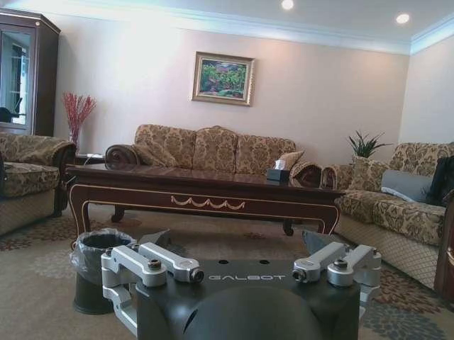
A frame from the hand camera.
**Question:** I'd like to know the width of the framed painting.
**Answer:** The real-world width of the framed painting is close to 0.79 meters.

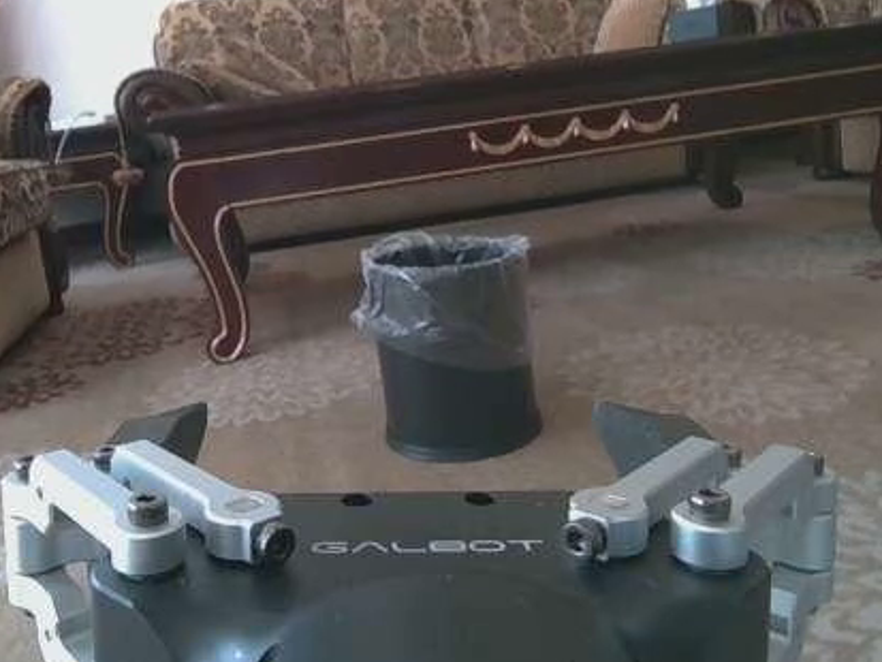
**Question:** I'd like to know the width of the trash bin.
**Answer:** The real-world width of the trash bin is close to 0.20 meters.

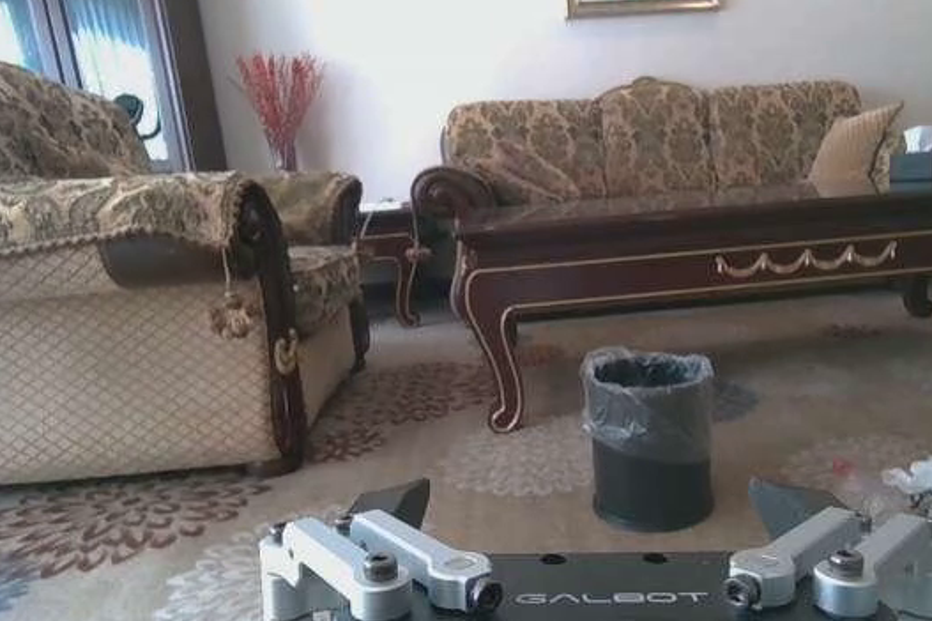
**Question:** I'd like to know the width of the crinkled liner.
**Answer:** The real-world width of the crinkled liner is close to 0.22 meters.

